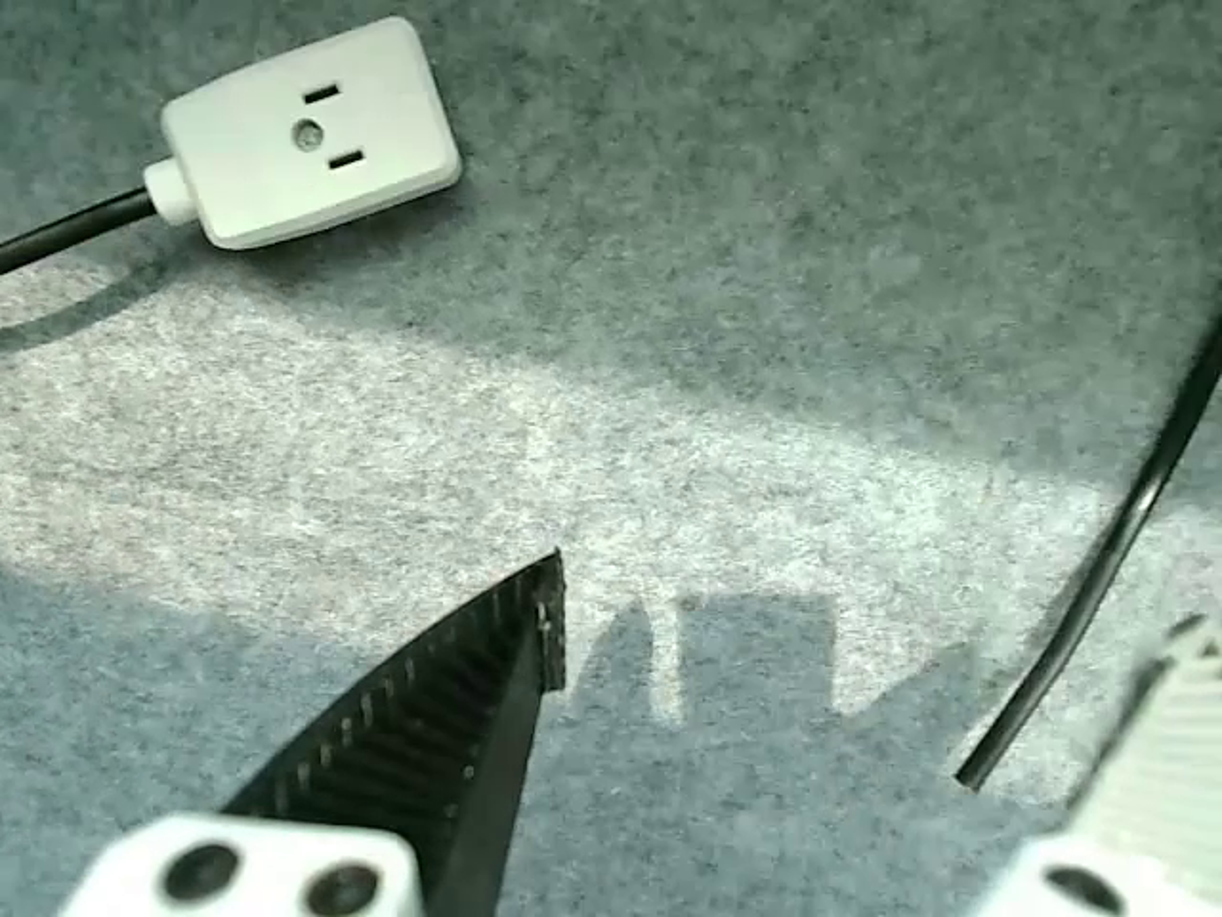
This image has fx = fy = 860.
How much distance separates the camera from the white plug near (319, 134) (millimetres)?
The camera is separated from the white plug near (319, 134) by 157 millimetres.
How long is the white plug near (319, 134) in reality (millimetres)?
In real life, the white plug near (319, 134) is about 56 millimetres long.
